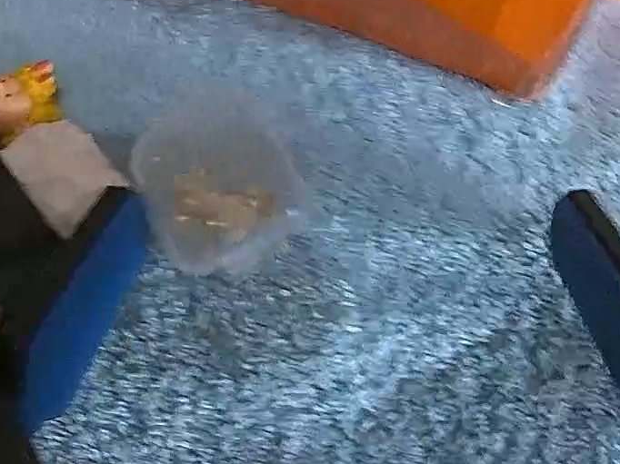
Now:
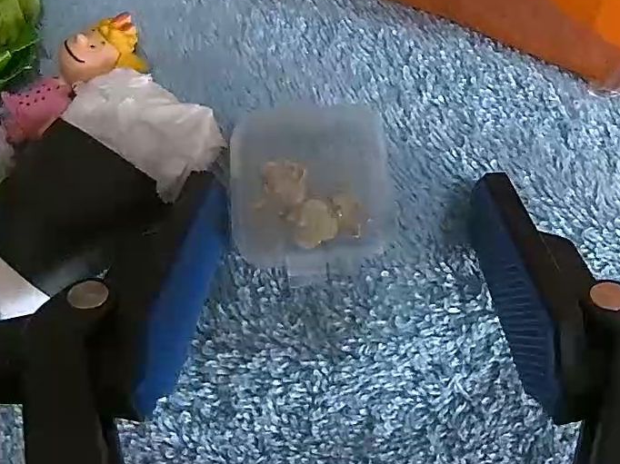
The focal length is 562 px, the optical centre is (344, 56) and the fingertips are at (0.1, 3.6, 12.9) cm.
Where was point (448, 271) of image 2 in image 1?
[348, 289]
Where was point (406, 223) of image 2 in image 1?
[304, 242]
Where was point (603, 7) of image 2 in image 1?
[501, 19]
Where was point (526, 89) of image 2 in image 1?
[428, 103]
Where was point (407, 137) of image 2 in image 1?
[307, 155]
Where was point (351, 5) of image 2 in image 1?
[254, 22]
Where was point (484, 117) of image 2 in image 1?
[384, 133]
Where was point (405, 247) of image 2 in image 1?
[304, 267]
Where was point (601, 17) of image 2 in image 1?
[500, 29]
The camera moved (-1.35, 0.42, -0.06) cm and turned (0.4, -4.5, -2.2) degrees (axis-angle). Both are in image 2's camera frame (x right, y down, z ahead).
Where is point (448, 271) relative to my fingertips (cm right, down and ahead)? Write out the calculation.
Match in image 1: (348, 289)
Lens distortion: too large to triangulate
Depth ≈ 11.0 cm
Right of the camera ≈ 2.2 cm
Down from the camera ≈ 4.5 cm
From the fingertips = (right, down, depth) − fingertips = (2.2, 4.5, 11.0) − (0.1, 3.6, 12.9) = (2.1, 0.9, -1.9) cm
Between the fingers? maybe
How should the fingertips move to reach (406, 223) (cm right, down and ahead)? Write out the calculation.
Match in image 1: (304, 242)
Lens distortion: too large to triangulate
Depth ≈ 11.7 cm
Right of the camera = (x − centre x) × depth / focal length = (406 − 344) × 11.7 / 562 = 1.3 cm
Down from the camera = (y − centre y) × depth / focal length = (223 − 56) × 11.7 / 562 = 3.5 cm
From the fingertips = (right, down, depth) − fingertips = (1.3, 3.5, 11.7) − (0.1, 3.6, 12.9) = (1.2, -0.1, -1.2) cm
Between the fingers? yes
